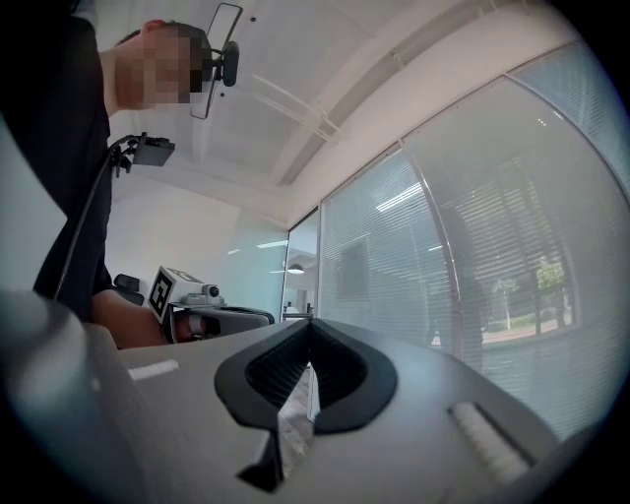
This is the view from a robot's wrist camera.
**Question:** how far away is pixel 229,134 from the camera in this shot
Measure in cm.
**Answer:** roughly 173.1 cm

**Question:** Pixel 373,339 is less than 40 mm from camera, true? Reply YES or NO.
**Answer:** NO

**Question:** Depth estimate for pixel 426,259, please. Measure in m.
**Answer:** roughly 0.635 m

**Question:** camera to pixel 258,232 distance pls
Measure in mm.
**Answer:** roughly 1964 mm

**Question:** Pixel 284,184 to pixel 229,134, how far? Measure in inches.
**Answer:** roughly 48.0 in

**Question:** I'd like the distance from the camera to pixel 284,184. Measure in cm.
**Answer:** roughly 256.0 cm

